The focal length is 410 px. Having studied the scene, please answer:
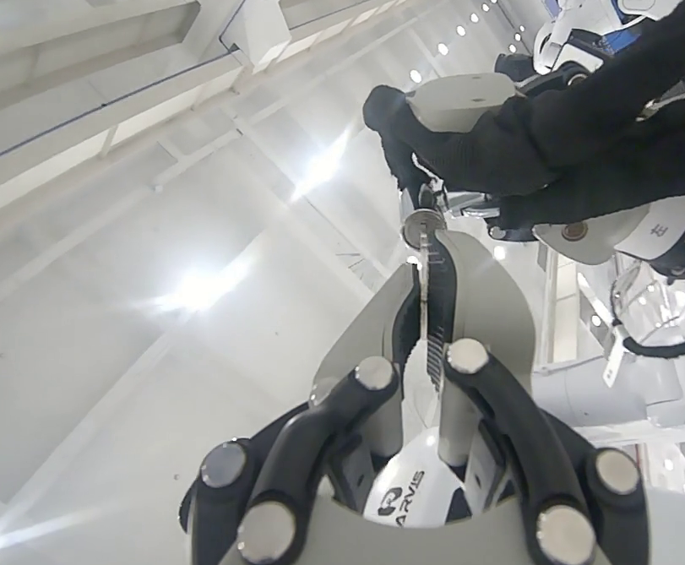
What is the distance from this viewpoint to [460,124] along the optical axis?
0.553ft

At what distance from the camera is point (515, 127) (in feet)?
0.47

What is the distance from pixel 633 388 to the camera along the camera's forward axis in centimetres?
40.4

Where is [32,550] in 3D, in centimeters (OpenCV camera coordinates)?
(-158.3, 136.6, 222.2)

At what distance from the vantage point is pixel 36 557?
2232 millimetres

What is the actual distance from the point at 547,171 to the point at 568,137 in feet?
0.06

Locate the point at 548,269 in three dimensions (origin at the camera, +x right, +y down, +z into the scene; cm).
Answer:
(330.1, -20.3, 592.6)

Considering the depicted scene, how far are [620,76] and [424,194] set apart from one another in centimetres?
9.2

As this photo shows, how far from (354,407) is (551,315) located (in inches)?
251.16

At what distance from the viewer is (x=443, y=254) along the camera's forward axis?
13.0 cm

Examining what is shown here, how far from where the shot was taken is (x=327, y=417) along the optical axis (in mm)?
94

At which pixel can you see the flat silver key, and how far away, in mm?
[419, 226], 163 mm

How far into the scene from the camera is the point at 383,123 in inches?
7.47

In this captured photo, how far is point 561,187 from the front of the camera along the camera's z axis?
15.2 cm
